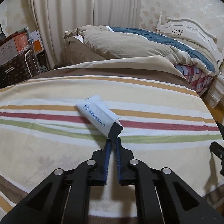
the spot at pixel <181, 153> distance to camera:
114 mm
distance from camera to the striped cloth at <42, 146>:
114 mm
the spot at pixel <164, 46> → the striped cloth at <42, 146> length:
464 mm
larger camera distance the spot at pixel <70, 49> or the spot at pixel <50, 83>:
the spot at pixel <70, 49>
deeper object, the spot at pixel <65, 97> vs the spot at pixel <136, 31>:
the spot at pixel <136, 31>
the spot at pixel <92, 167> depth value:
73 mm
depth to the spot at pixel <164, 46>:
312 mm
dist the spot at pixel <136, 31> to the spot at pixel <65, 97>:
1515 mm
